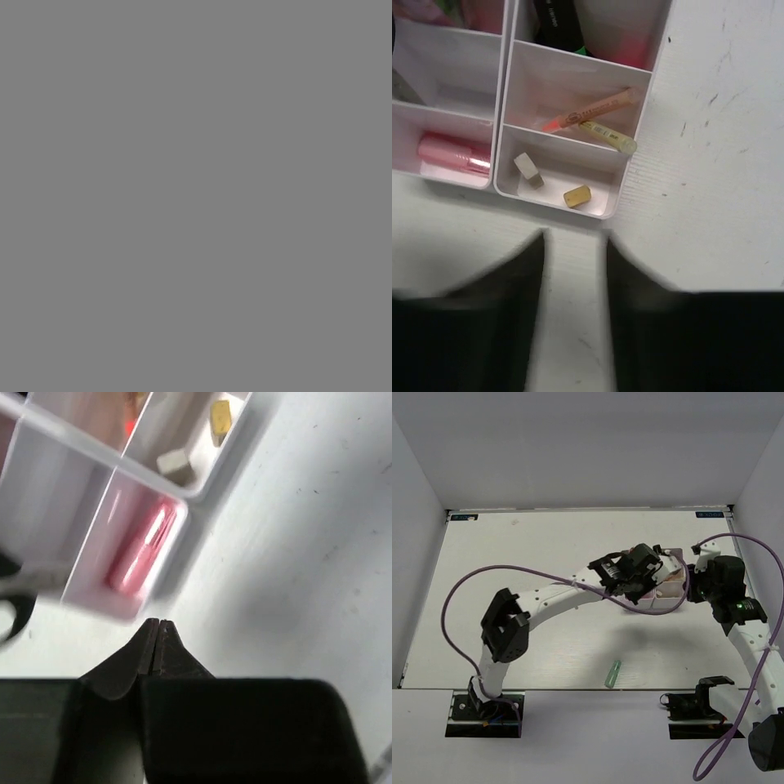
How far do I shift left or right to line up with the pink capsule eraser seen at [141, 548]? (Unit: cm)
My estimate is 2.1 cm left.
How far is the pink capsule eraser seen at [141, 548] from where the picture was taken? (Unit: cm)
It's 27.1 cm away.
